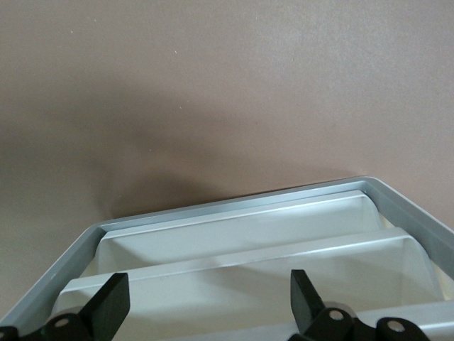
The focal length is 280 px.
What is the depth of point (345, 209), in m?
0.247
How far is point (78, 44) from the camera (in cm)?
22.6
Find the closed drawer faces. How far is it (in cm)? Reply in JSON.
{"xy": [248, 235], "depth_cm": 25.6}
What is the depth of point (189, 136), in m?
0.253
